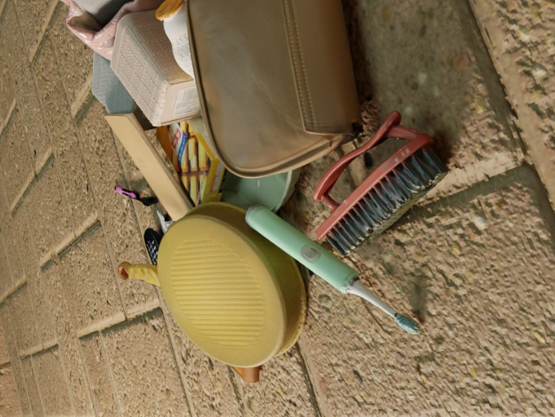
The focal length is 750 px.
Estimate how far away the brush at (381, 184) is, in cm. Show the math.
Opposite edges: (315, 235), (430, 136)
True size parallel to the image plane ≈ 12.9 cm
Apparent size = √((430 − 315)² + (235 − 136)²) = 152 px
Distance = focal length × true size / apparent size = 750 × 12.9 / 152 = 63.7 cm
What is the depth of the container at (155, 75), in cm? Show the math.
Opposite edges: (124, 15), (185, 120)
True size parallel to the image plane ≈ 14.2 cm
Apparent size = √((185 − 124)² + (120 − 15)²) = 121 px
Distance = focal length × true size / apparent size = 750 × 14.2 / 121 = 88.0 cm
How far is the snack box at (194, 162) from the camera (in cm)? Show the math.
Opposite edges: (174, 123), (216, 201)
True size parallel to the image plane ≈ 10.9 cm
Apparent size = √((216 − 174)² + (201 − 123)²) = 89 px
Distance = focal length × true size / apparent size = 750 × 10.9 / 89 = 91.9 cm
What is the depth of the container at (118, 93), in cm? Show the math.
Opposite edges: (95, 53), (146, 129)
True size parallel to the image plane ≈ 12.8 cm
Apparent size = √((146 − 95)² + (129 − 53)²) = 92 px
Distance = focal length × true size / apparent size = 750 × 12.8 / 92 = 104.3 cm
